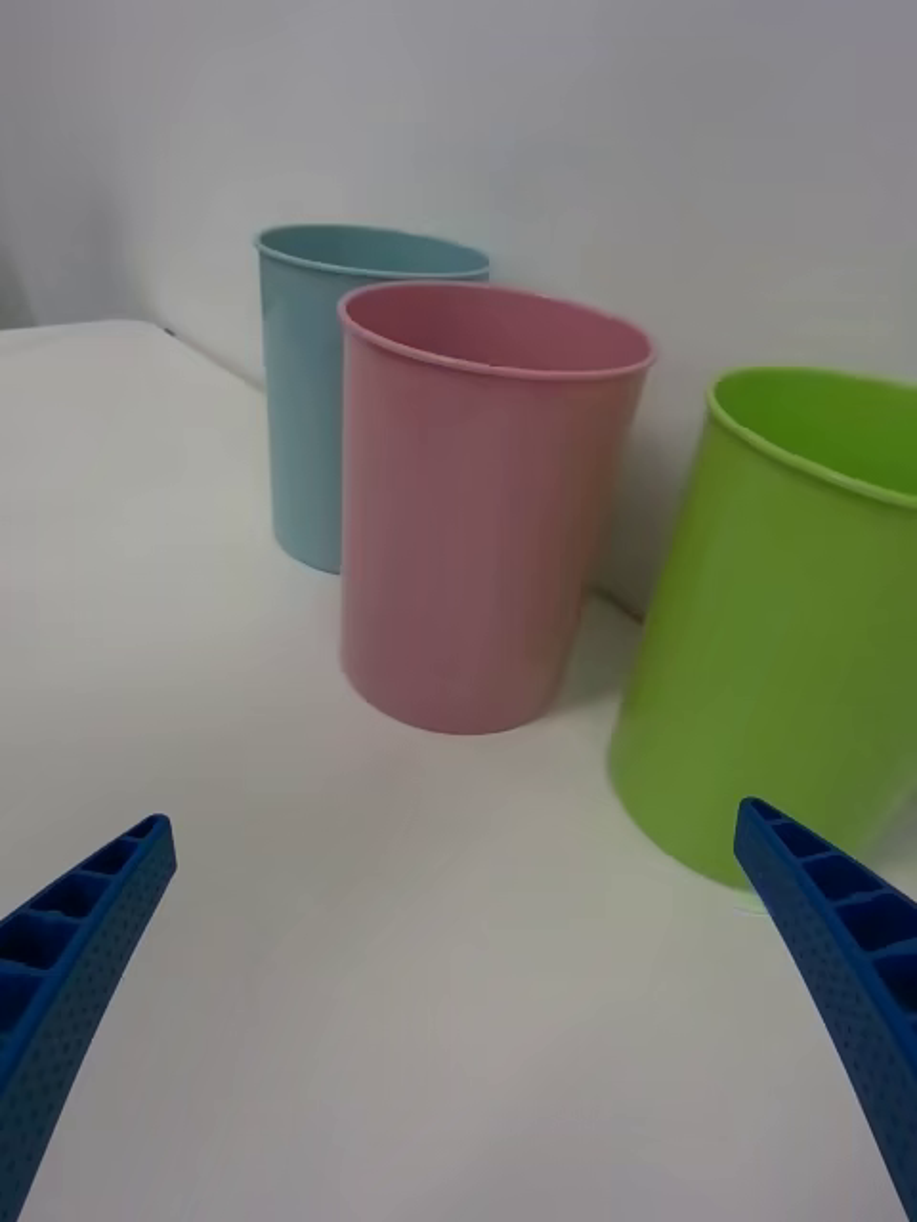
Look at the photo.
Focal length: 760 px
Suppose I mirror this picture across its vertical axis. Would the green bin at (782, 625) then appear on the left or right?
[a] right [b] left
[b]

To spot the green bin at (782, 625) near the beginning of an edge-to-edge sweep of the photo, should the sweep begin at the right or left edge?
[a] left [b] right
[b]

